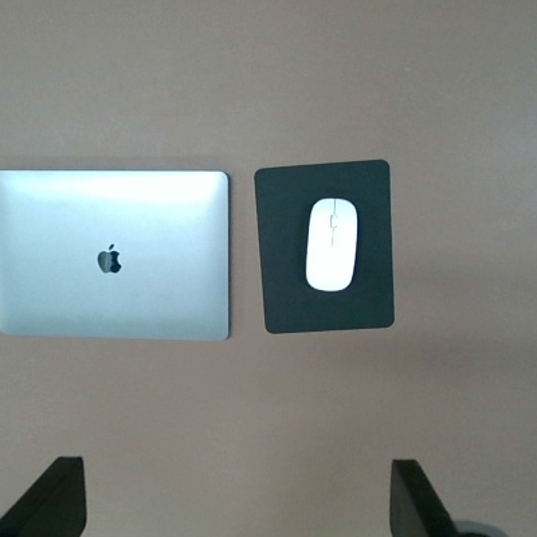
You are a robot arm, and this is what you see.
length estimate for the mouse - 0.11 metres
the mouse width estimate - 0.06 metres
